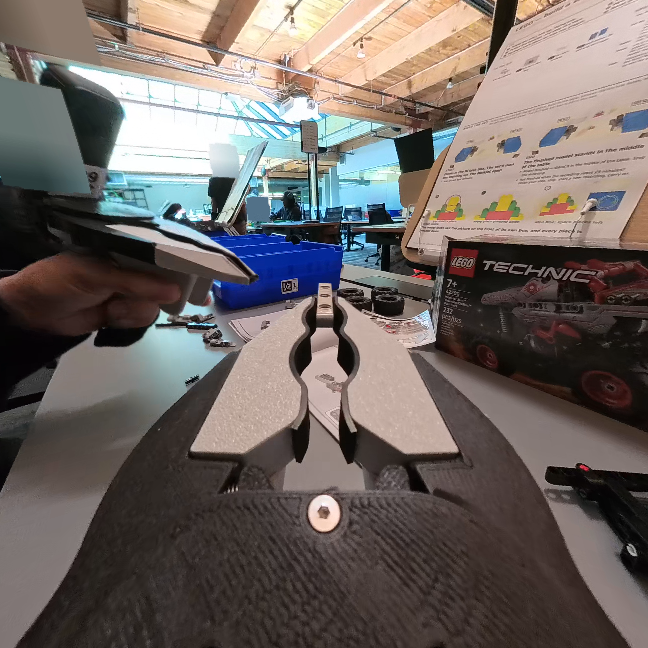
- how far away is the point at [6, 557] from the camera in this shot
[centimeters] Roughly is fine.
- 15 centimeters.
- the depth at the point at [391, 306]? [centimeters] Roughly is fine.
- 48 centimeters.
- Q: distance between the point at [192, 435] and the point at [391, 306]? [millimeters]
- 446 millimeters.
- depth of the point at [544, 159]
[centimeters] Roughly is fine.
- 38 centimeters.
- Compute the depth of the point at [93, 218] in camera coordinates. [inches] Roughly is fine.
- 8 inches.
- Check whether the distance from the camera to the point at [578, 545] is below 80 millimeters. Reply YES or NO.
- NO.
